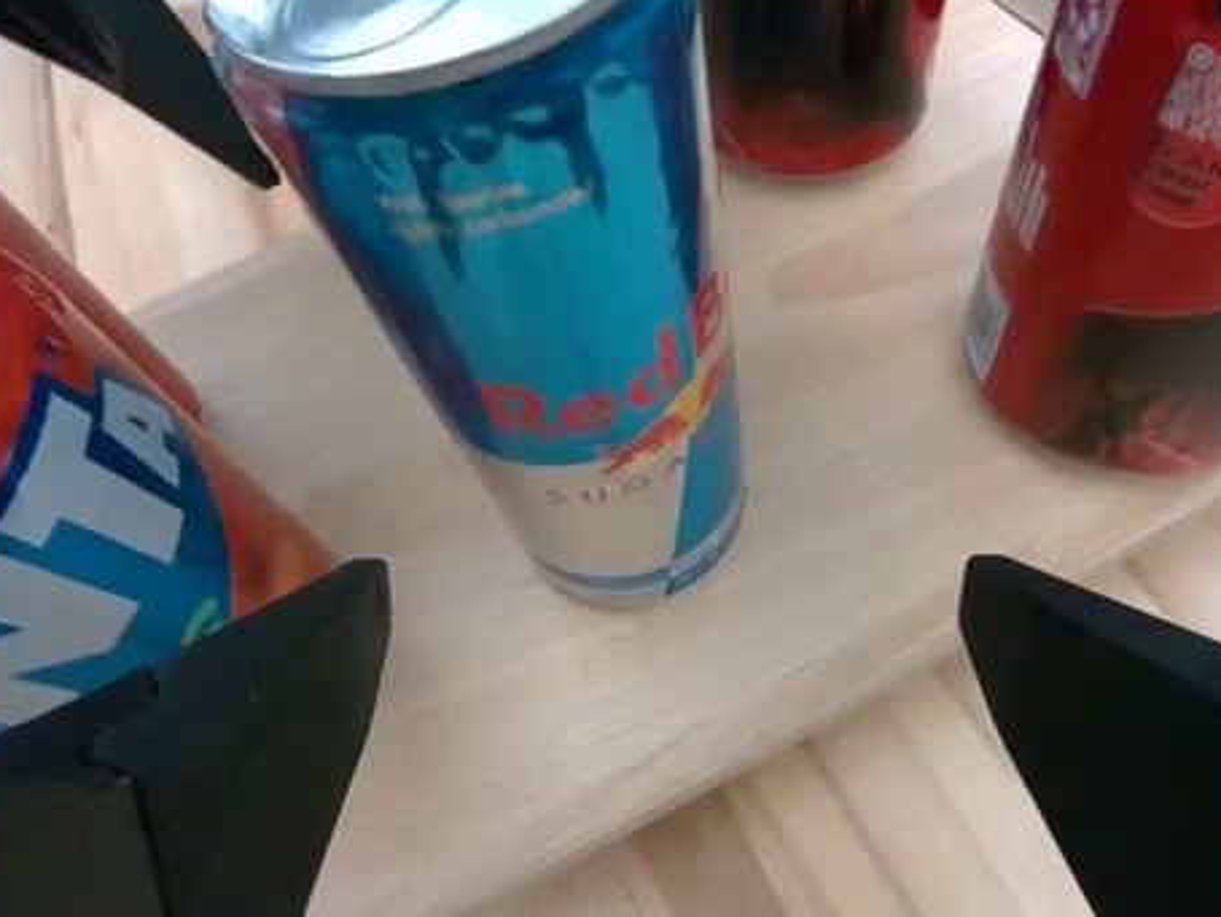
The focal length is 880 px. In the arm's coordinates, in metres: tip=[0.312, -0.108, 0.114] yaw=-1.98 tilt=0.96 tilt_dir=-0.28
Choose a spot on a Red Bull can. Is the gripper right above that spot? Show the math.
Red Bull can: pixel (463, 82)
Where the gripper would land: (722, 752)
Gap right in the image: about -0.013 m
Gap up in the image: about 0.025 m
Image right, in the arm's axes = (cos(yaw), sin(yaw)) = (cos(-1.98), sin(-1.98)) = (-0.398, -0.917)
Image up, in the arm's axes = (-sin(yaw), cos(yaw)) = (0.917, -0.398)
Move = gap right * image right + gap up * image up = -0.013 * (-0.398, -0.917) + 0.025 * (0.917, -0.398) = (0.028, 0.002) m
New position = tip + move = (0.312, -0.108) + (0.028, 0.002) = (0.340, -0.106) m
Length of the move = sqrt(0.028^2 + 0.002^2) = 0.028 m
Lined up (within 0.02 m)? 0.028 >= 0.02, so no
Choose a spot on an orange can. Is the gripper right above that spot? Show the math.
Orange can: pixel (14, 531)
Where the gripper would land: (722, 752)
Gap right in the image: about -0.074 m
Gap up in the image: about 0.000 m
Image right, in the arm's axes = (cos(yaw), sin(yaw)) = (cos(-1.98), sin(-1.98)) = (-0.398, -0.917)
Image up, in the arm's axes = (-sin(yaw), cos(yaw)) = (0.917, -0.398)
Move = gap right * image right + gap up * image up = -0.074 * (-0.398, -0.917) + 0.000 * (0.917, -0.398) = (0.029, 0.068) m
New position = tip + move = (0.312, -0.108) + (0.029, 0.068) = (0.341, -0.040) m
Length of the move = sqrt(0.029^2 + 0.068^2) = 0.074 m
Lined up (within 0.02 m)? 0.074 >= 0.02, so no
